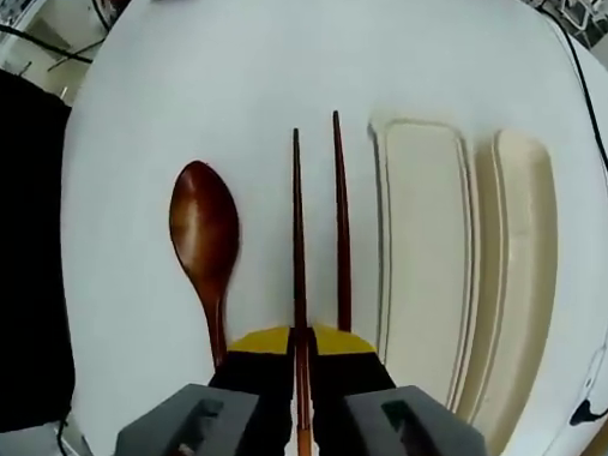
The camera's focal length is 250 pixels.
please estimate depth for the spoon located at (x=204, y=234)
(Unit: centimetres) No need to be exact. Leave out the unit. 12
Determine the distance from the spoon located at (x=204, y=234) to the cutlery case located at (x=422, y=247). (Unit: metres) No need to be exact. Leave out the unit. 0.11
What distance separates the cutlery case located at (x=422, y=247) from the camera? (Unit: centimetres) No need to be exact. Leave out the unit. 12
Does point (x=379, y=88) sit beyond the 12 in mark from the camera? nope
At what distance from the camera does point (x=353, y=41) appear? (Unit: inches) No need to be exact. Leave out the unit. 5
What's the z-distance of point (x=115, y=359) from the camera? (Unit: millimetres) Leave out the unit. 128
